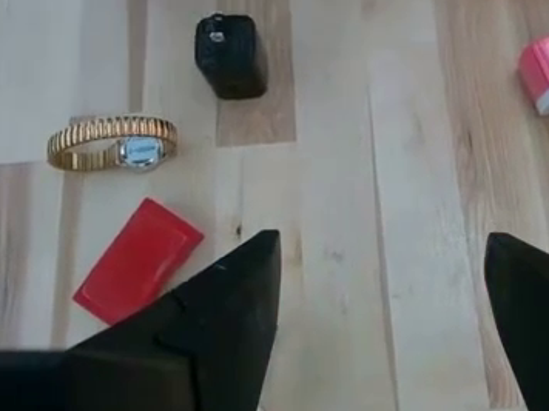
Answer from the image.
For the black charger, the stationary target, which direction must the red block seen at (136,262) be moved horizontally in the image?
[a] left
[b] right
[b] right
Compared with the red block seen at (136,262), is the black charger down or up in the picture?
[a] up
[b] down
[a] up
